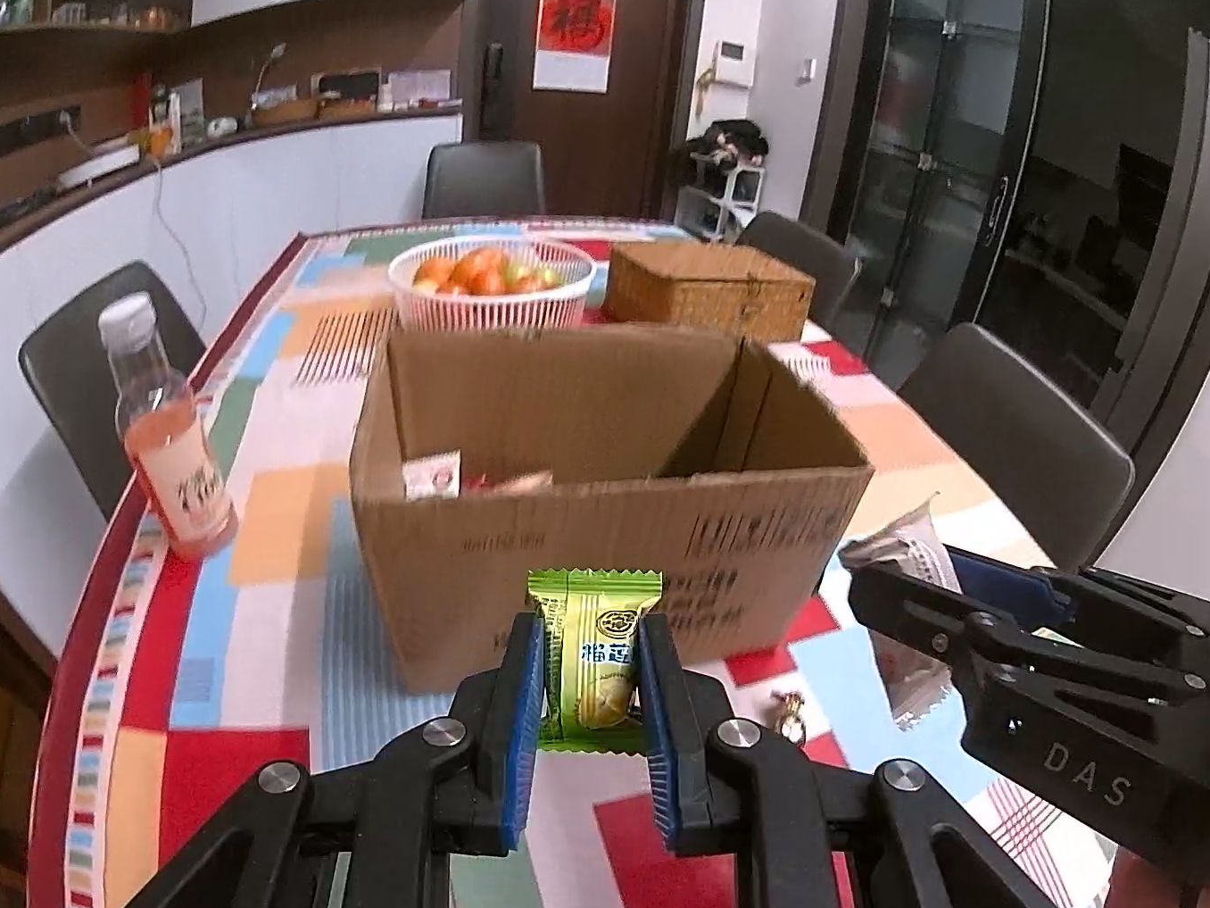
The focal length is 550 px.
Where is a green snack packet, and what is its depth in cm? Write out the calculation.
Pixel: (588, 619)
Opposite edges: (590, 750), (595, 570)
Apparent span = sqrt((595 - 590)^2 + (750 - 570)^2) = 180 px
Real span ≈ 4.2 cm
Depth = focal length * real span / apparent span = 550 * 4.2 / 180 = 12.8 cm
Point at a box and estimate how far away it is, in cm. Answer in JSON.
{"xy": [692, 462], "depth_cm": 39.8}
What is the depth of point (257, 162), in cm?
141.8
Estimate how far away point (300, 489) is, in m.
0.408
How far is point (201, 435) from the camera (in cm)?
31.0
